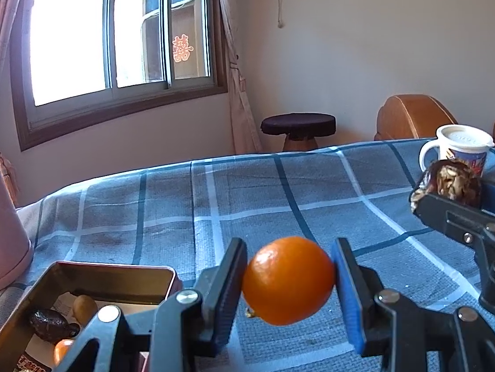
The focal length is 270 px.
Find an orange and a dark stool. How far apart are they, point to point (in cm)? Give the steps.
Orange: at (289, 278), depth ≈ 9.5 cm
Dark stool: at (301, 128), depth ≈ 202.8 cm
Offset in the image plane ≈ 41.7 cm
Depth offset = 202.8 - 9.5 = 193.3 cm
Distance = √(offset in the image plane² + depth offset²) = √(41.7² + 193.3²) = 197.7 cm
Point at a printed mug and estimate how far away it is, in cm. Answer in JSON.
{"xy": [468, 144], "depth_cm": 33.5}
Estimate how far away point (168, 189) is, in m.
0.360
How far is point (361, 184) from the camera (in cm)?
40.4
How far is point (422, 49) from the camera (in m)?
2.022
